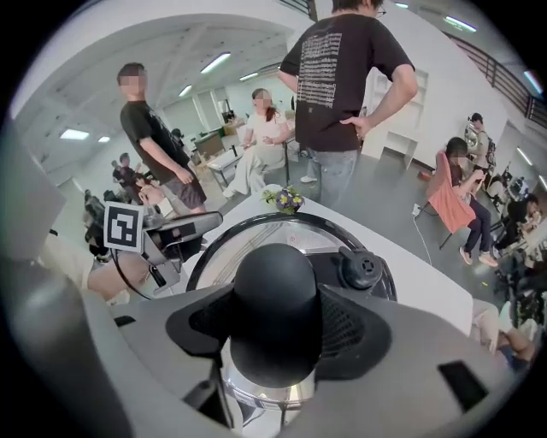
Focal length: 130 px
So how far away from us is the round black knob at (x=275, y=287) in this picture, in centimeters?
8.7 cm
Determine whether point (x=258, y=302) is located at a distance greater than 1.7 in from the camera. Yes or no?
yes
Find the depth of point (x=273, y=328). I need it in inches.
3.1 in
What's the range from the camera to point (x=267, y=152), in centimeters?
123.7 cm
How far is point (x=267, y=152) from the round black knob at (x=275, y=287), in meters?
1.377 m
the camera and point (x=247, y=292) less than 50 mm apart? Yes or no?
no
